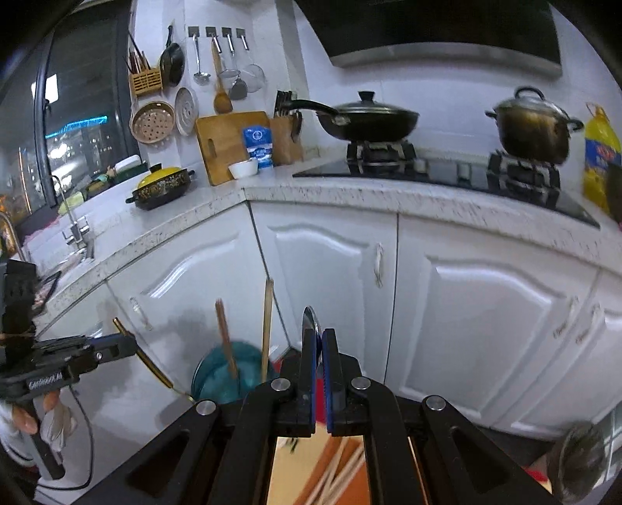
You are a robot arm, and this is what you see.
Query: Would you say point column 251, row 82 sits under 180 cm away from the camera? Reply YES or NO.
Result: YES
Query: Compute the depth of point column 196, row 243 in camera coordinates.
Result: 58.1 cm
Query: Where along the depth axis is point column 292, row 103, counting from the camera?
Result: 39.7 cm
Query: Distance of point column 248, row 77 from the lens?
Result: 75.3 cm
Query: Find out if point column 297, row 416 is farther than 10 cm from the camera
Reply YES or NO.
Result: NO
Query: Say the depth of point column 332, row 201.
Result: 47.8 cm
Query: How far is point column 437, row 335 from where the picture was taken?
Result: 51.5 cm
